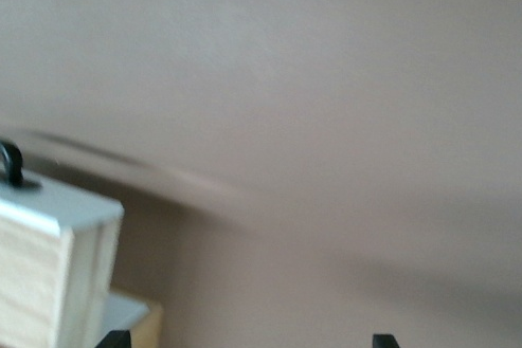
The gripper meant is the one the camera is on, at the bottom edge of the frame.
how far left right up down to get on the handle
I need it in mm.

Left by 229 mm, up by 68 mm

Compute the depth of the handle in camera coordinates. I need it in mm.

~363 mm

